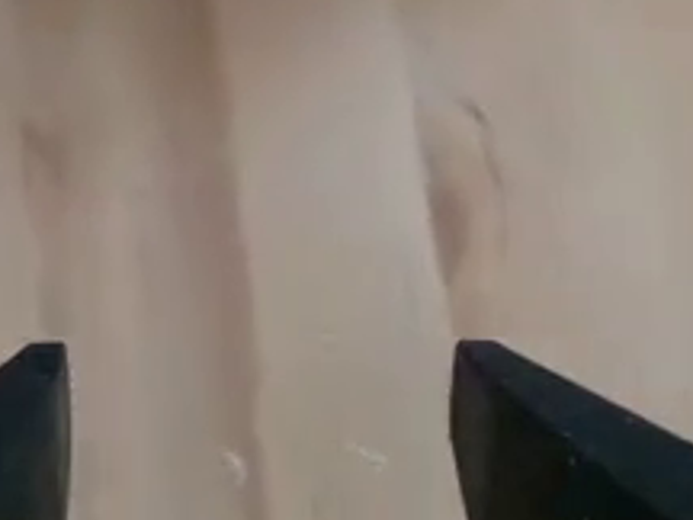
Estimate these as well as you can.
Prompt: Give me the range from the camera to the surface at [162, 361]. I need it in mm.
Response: around 235 millimeters

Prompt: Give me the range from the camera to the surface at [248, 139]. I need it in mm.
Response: around 238 millimeters

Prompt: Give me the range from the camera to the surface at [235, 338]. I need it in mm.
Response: around 235 millimeters

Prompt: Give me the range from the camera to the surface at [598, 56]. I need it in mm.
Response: around 235 millimeters

